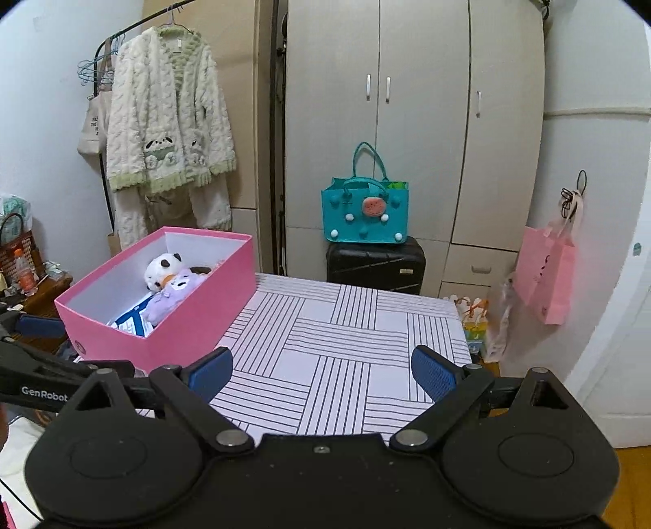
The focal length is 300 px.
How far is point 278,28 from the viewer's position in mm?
1011

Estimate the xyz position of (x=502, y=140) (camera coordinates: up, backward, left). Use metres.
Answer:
(0.538, -0.910, -0.686)

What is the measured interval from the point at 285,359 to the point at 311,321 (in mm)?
92

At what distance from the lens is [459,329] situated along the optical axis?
0.460 metres

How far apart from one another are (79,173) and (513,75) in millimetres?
1906

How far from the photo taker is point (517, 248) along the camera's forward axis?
1.106 metres

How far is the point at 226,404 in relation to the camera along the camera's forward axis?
1.050 feet

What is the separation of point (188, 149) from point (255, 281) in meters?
0.748

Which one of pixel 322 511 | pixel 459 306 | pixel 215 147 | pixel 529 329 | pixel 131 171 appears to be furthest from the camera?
pixel 459 306

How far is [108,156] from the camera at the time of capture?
70.4 centimetres

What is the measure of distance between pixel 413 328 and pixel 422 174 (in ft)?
2.588

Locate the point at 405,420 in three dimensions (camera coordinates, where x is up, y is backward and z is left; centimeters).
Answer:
(-15.7, -31.1, -9.6)

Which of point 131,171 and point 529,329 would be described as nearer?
point 131,171

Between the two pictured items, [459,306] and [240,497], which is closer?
[240,497]

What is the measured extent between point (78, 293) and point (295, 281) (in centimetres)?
38.5

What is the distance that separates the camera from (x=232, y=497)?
4.1 centimetres

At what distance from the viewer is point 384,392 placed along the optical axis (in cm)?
34.9

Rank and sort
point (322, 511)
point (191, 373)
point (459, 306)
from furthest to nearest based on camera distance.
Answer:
1. point (459, 306)
2. point (191, 373)
3. point (322, 511)

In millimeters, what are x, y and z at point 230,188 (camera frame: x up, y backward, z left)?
(427, -1294, 411)

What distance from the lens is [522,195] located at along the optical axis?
99.3 cm

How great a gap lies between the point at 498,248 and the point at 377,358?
1016mm

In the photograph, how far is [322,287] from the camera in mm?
557
